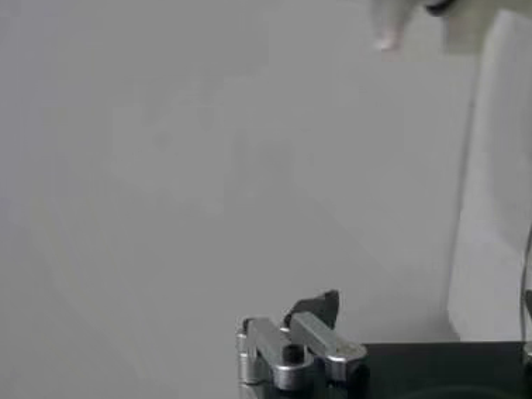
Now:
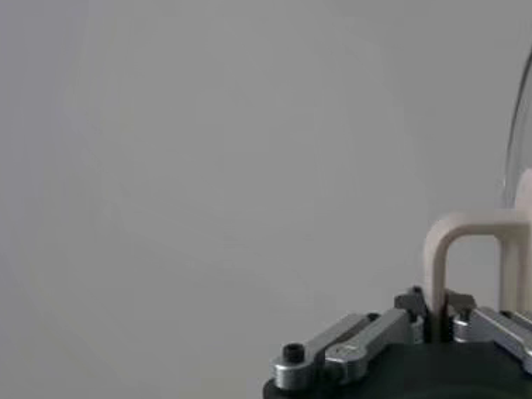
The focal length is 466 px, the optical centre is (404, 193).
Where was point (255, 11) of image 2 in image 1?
[88, 27]
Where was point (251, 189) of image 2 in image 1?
[39, 202]
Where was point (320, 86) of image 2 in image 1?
[145, 115]
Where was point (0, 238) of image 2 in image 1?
out of view
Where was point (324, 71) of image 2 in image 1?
[152, 101]
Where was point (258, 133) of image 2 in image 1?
[62, 145]
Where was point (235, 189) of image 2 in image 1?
[19, 199]
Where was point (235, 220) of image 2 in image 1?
[10, 233]
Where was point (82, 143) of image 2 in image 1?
out of view
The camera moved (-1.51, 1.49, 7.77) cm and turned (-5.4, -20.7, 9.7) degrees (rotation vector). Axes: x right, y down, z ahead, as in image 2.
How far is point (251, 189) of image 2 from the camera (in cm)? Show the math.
Same point in image 1: (39, 202)
Lens distortion: small
With the camera's turn undone = (39, 202) rotated by (5.4, 20.7, -9.7) degrees = (260, 198)
Parallax in x = 260 - 251 = 9 px, too small to triangulate
Depth: about 67.7 cm
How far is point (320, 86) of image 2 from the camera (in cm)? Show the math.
Same point in image 1: (145, 115)
Lens distortion: small
With the camera's turn undone = (145, 115) rotated by (5.4, 20.7, -9.7) degrees = (321, 108)
Parallax in y = 108 - 86 = 22 px
Pixels from centre = 108 - 193 = -85 px
Depth = (focal length * move down - pixels from centre * move ahead) / parallax = (466 * 1.49 - (-85) * 7.77) / 22 = (694.34 - (-660.45)) / 22 = 1354.79 / 22 = 61.6 cm
